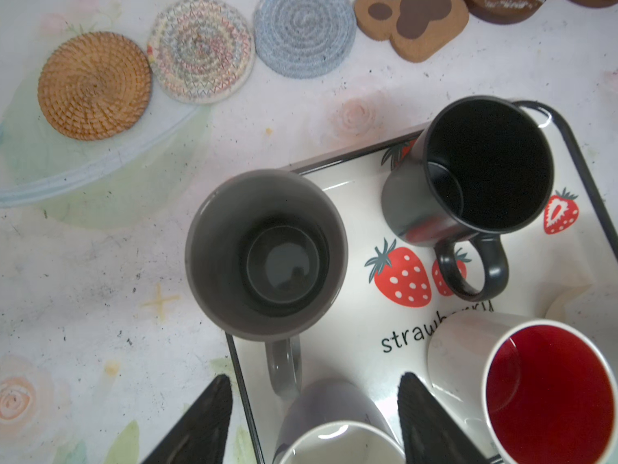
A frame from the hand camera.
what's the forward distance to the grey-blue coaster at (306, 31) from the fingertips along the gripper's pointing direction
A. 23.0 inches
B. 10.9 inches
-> B
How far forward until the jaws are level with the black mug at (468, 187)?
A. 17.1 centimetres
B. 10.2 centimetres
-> A
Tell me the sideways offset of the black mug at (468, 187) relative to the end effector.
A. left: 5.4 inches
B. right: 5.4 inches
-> B
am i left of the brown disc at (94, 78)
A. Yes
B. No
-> B
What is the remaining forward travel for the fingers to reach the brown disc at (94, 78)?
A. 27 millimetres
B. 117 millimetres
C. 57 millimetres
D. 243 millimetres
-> D
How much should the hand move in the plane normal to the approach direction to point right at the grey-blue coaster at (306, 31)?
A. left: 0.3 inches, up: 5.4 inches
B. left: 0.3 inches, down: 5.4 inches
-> A
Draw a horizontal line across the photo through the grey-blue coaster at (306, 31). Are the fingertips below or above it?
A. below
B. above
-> A
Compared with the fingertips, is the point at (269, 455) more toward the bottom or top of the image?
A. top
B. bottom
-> B
